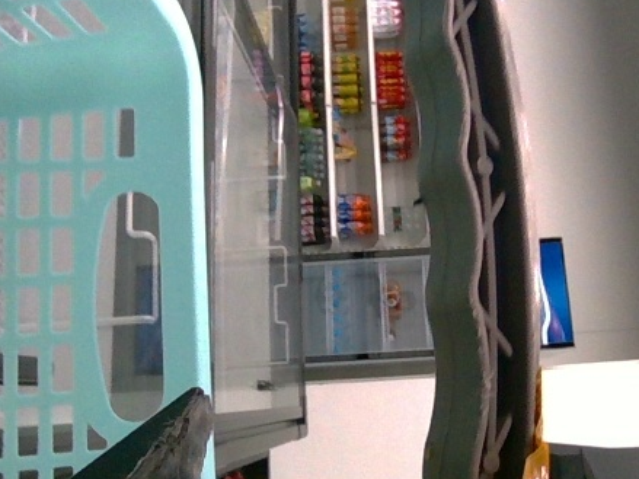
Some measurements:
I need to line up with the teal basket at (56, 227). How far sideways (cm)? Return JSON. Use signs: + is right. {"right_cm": -17.1}
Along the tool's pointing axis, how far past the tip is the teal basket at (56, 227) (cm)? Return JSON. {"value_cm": 18.2}
